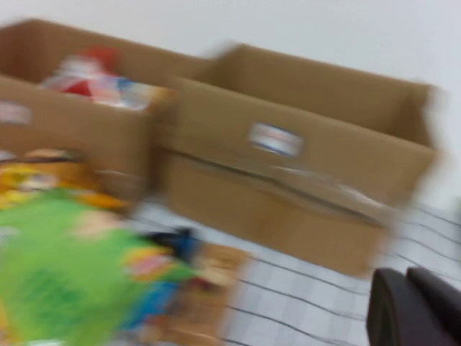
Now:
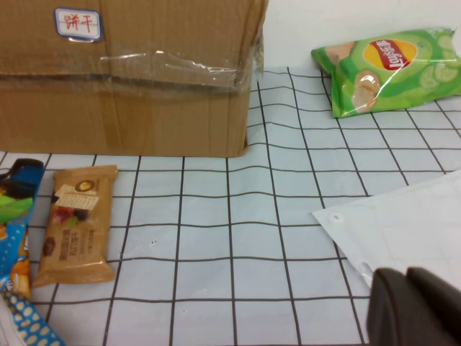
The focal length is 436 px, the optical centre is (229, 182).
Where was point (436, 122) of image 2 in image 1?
out of view
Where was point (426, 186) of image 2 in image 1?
out of view
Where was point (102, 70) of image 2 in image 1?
[274, 175]
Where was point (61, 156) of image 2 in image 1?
[211, 231]
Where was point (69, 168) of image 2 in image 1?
[215, 243]
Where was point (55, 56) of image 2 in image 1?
[241, 155]
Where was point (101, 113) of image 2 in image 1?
[258, 207]
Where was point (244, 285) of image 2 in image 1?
out of view
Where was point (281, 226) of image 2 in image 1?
out of view
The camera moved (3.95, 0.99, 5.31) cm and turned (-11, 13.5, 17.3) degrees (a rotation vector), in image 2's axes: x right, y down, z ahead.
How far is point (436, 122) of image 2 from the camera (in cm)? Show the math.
Same point in image 1: out of view, so can't triangulate
Depth by eye ≈ 58.4 cm
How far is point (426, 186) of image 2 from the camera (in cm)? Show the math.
Same point in image 1: out of view, so can't triangulate
Depth by eye ≈ 48.8 cm
